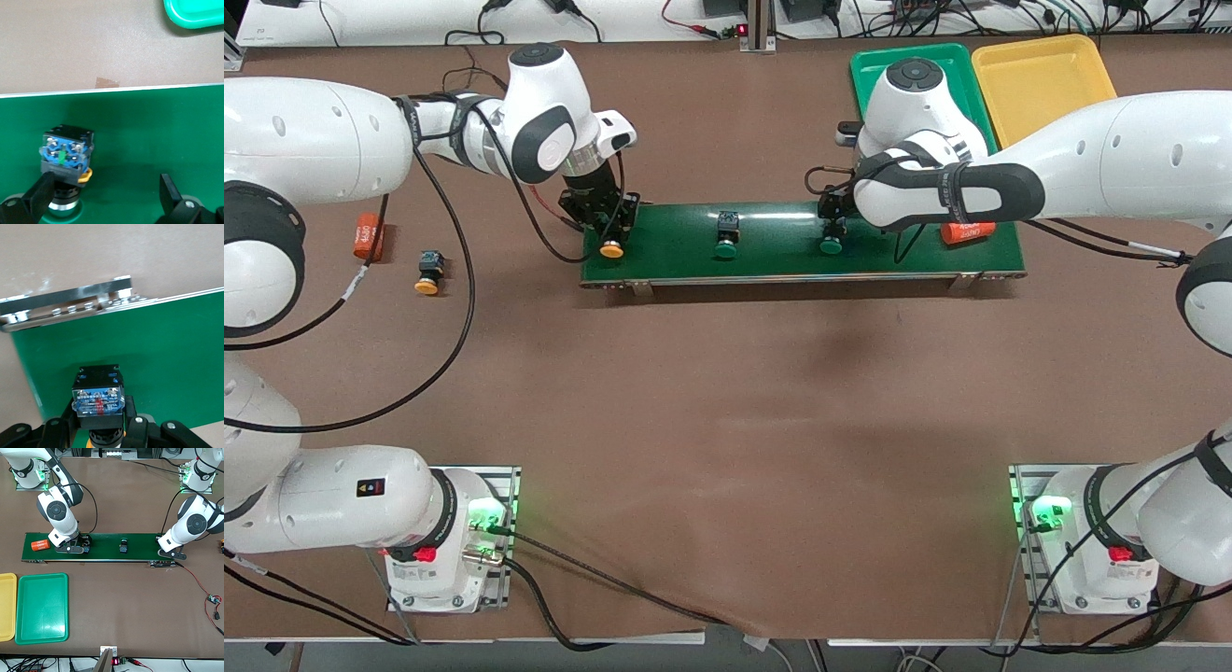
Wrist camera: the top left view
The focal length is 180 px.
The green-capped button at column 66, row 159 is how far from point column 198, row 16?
19.4 cm or so.
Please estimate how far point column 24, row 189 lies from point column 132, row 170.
About 10.8 cm apart.
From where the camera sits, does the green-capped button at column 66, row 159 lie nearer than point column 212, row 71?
Yes
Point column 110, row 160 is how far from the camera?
16.6 cm.
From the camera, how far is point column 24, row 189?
I'd estimate 17.9 cm.
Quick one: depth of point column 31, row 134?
Maybe 16.7 cm.
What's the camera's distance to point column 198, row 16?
18.6 cm from the camera.
